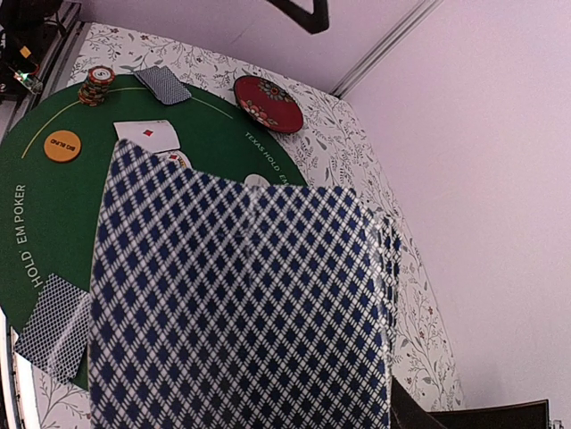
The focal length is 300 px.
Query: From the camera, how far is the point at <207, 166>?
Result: 416mm
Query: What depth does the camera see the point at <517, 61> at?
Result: 459mm
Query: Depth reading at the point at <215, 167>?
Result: 423mm
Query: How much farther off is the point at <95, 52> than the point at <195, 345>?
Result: 343mm
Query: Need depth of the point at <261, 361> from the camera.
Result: 53mm
